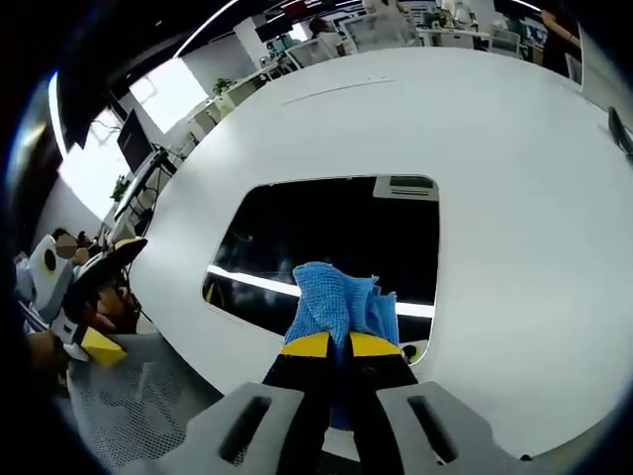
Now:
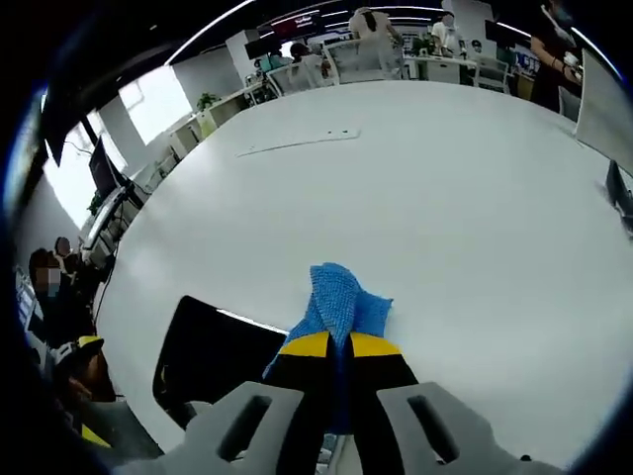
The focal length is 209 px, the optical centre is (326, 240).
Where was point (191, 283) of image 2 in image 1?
[258, 182]
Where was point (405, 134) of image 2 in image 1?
[431, 78]
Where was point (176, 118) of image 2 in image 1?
[192, 106]
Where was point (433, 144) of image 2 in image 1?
[455, 84]
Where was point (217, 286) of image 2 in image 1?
[290, 174]
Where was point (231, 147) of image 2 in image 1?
[272, 102]
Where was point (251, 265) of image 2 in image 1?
[324, 153]
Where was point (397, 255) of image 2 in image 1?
[445, 134]
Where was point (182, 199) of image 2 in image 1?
[230, 142]
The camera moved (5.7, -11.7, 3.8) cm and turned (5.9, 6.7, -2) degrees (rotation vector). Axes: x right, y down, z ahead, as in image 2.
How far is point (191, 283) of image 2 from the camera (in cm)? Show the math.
In image 1: (258, 182)
Lens distortion: too large to triangulate
Estimated depth ≈ 23.5 cm
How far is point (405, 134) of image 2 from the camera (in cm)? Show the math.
In image 1: (431, 78)
Lens distortion: too large to triangulate
Estimated depth ≈ 33.5 cm
